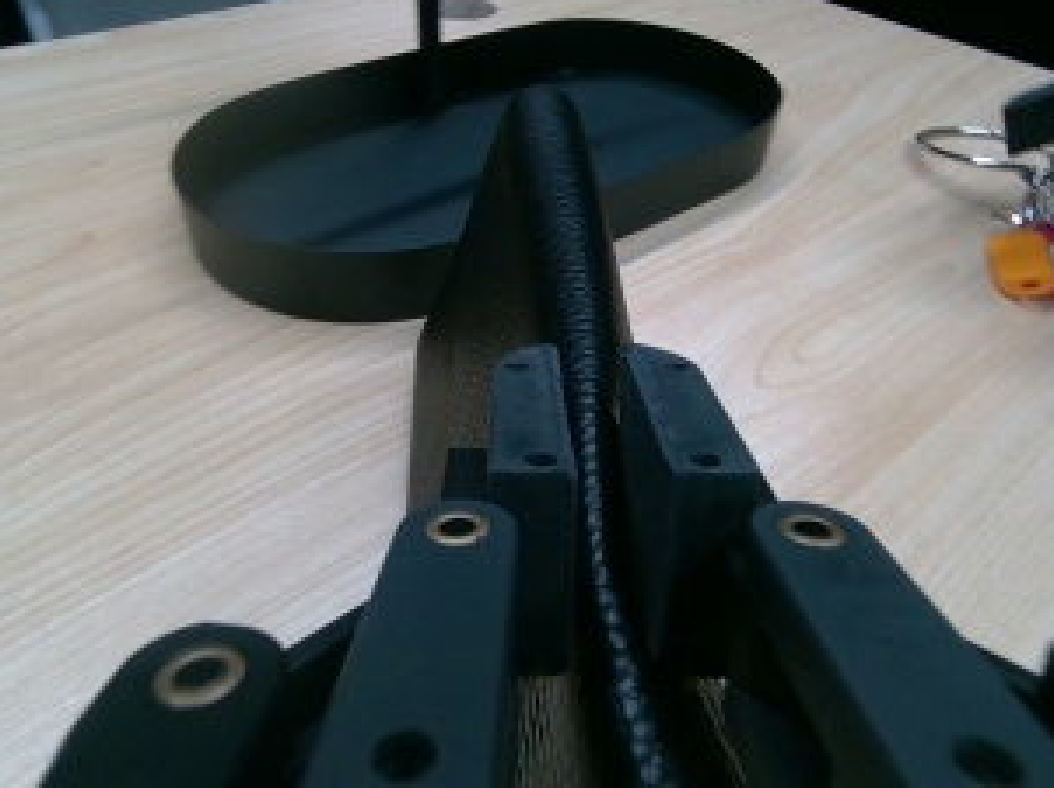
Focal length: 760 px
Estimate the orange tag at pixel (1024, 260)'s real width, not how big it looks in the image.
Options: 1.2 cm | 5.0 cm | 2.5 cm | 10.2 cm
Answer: 2.5 cm
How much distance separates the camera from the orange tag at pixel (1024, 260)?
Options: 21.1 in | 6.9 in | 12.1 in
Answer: 12.1 in
